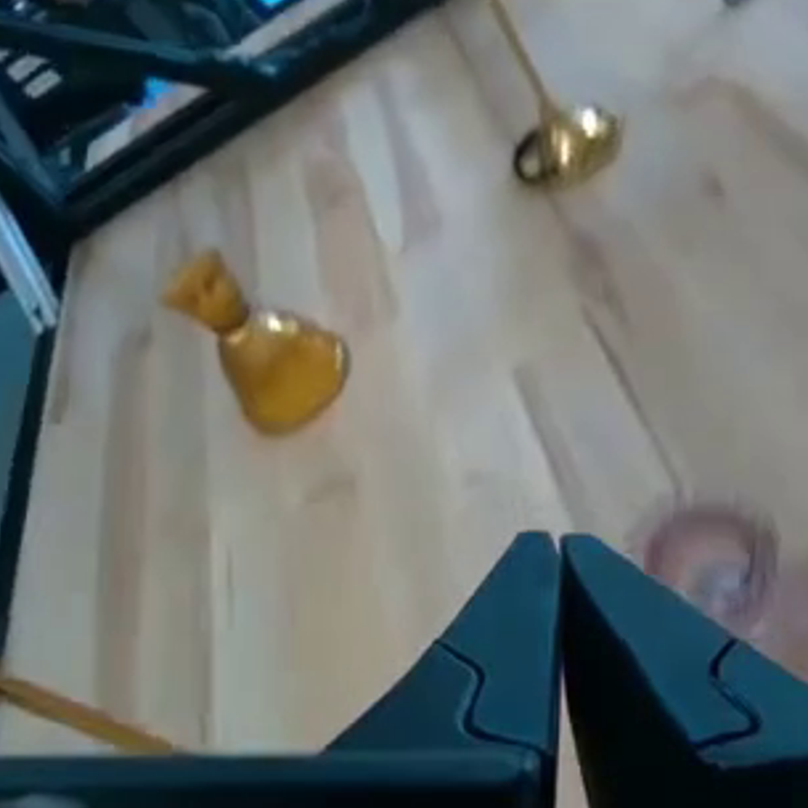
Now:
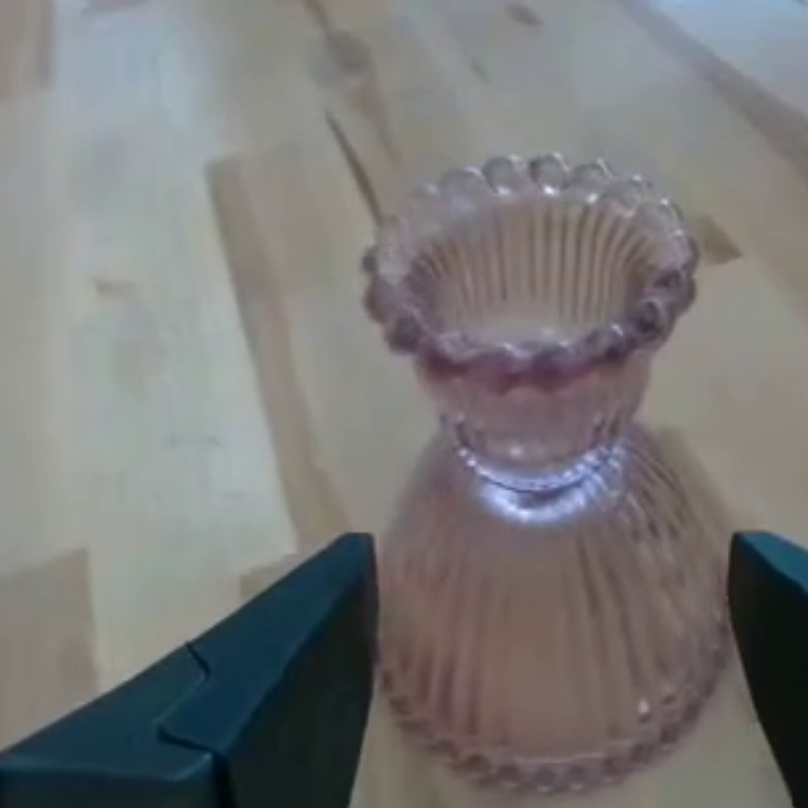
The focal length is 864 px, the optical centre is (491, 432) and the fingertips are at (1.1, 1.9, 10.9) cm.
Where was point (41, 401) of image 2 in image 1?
[453, 566]
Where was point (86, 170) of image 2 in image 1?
[436, 389]
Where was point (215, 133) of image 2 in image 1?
[513, 343]
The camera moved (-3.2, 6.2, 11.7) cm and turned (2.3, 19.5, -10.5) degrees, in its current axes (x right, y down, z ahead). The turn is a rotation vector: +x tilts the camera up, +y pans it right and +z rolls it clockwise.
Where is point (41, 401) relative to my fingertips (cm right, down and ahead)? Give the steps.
Same point in image 1: (453, 566)
Lens distortion: small
Without the rotation = (453, 566) rotated by (-2.3, -19.5, 10.5) degrees = (111, 576)
Disparity in y = 576 - 401 = 175 px
Pixels from centre = 576 - 432 = 144 px
Depth = (focal length · move down - pixels from centre · move ahead) / disparity = (864 · 6.2 - 144 · 11.7) / 175 = (5356.8 - 1684.8) / 175 = 3672 / 175 = 21.0 cm
Right of the camera ≈ -11.1 cm
Down from the camera ≈ -0.8 cm
From the fingertips = (right, down, depth) - fingertips = (-11.1, -0.8, 21.0) - (1.1, 1.9, 10.9) = (-12.2, -2.7, 10.1) cm
Would the fingertips close on that exact spot? no
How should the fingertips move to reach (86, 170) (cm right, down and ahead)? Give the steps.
Same point in image 1: (436, 389)
Lens distortion: small
Without the rotation = (436, 389) rotated by (-2.3, -19.5, 10.5) degrees = (130, 383)
Disparity in y = 383 - 170 = 213 px
Pixels from centre = 383 - 432 = -49 px
Depth = (focal length · move down - pixels from centre · move ahead) / disparity = (864 · 6.2 - (-49) · 11.7) / 213 = (5356.8 - (-573.3)) / 213 = 5930.1 / 213 = 27.8 cm
Right of the camera ≈ -13.2 cm
Down from the camera ≈ -8.5 cm
From the fingertips = (right, down, depth) - fingertips = (-13.2, -8.5, 27.8) - (1.1, 1.9, 10.9) = (-14.3, -10.4, 16.9) cm
Would the fingertips close on that exact spot? no
